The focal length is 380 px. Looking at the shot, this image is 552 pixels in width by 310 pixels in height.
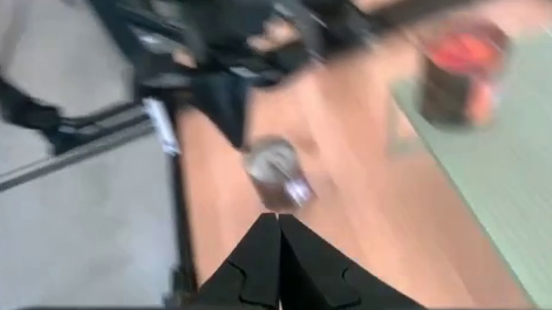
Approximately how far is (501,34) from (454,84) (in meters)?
0.07

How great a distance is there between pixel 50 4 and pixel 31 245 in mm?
2503

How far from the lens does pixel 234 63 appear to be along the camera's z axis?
1.273 feet

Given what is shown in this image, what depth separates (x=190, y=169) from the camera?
26.79 inches

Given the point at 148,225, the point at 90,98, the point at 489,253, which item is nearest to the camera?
the point at 489,253

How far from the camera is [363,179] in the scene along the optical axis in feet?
1.92

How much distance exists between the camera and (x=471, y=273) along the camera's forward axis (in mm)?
477

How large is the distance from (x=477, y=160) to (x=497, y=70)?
0.299 ft

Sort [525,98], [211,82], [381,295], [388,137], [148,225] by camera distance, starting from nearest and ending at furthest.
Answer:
[381,295] < [211,82] < [525,98] < [388,137] < [148,225]

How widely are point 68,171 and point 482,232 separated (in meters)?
2.00

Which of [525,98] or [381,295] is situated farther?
[525,98]

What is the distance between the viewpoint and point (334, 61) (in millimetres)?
753

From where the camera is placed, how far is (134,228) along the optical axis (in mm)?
1638

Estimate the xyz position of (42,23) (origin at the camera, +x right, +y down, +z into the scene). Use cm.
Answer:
(-197.2, -111.2, 307.1)

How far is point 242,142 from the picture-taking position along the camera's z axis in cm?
39.1

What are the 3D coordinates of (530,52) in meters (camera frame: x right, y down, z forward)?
(0.302, -0.122, 0.480)

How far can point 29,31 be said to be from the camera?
10.057ft

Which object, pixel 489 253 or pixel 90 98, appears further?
pixel 90 98

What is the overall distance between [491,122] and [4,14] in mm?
4275

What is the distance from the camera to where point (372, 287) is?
6.6 cm

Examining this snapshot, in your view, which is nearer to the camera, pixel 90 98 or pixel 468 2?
pixel 468 2

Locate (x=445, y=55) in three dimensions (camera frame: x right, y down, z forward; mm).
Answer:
(173, -102, 406)

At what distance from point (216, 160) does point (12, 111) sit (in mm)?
398
